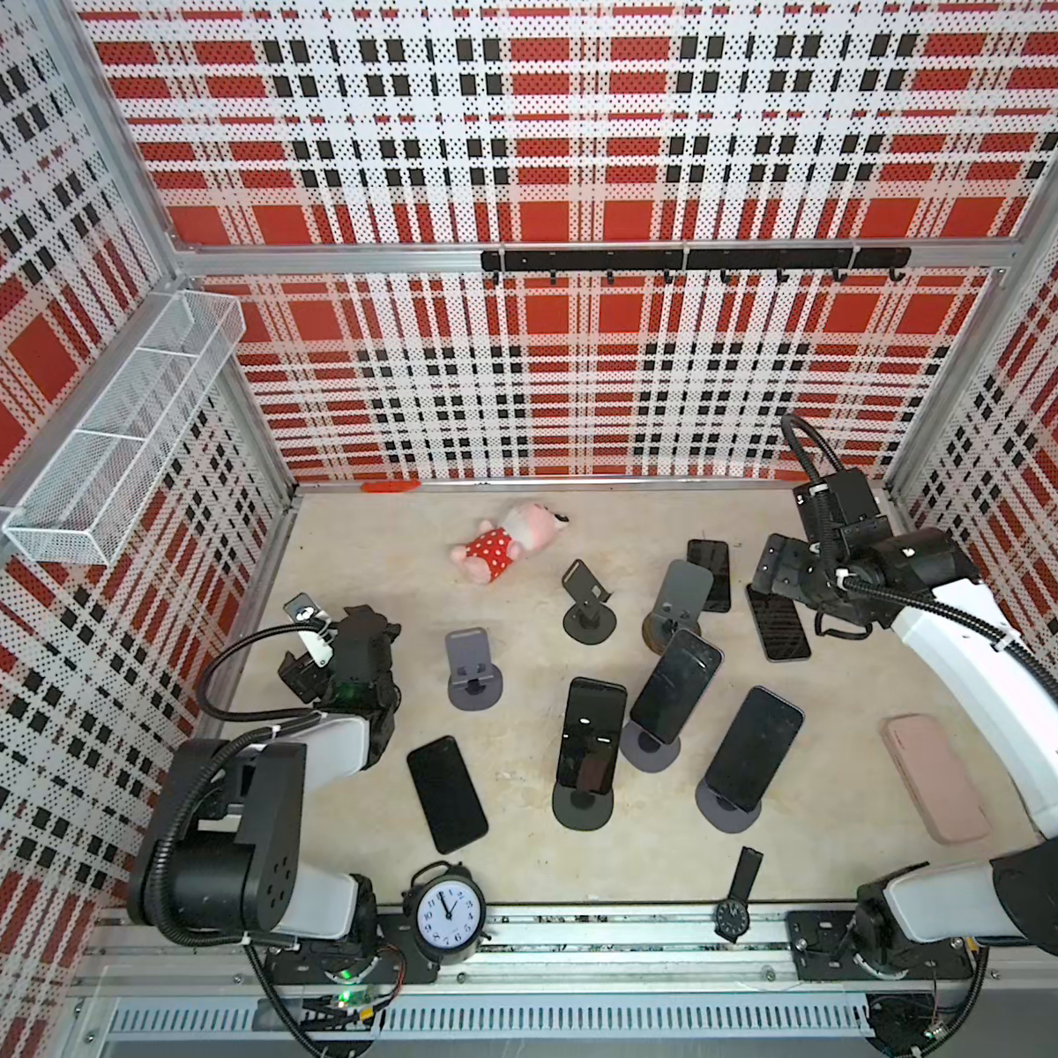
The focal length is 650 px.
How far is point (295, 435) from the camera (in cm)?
118.3
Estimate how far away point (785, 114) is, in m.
0.790
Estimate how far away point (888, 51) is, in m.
0.742
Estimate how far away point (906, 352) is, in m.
1.061
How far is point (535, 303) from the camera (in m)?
0.985
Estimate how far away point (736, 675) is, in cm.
99.6
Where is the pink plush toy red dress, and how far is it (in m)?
(530, 528), 1.081 m
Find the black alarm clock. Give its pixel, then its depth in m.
(444, 902), 0.753 m
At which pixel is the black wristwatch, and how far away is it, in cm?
(731, 920), 76.5 cm
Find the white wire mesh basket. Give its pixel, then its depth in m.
(81, 515), 0.687 m
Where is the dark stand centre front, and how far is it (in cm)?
(576, 808), 85.4 cm
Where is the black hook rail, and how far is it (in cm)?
(609, 261), 90.1 cm
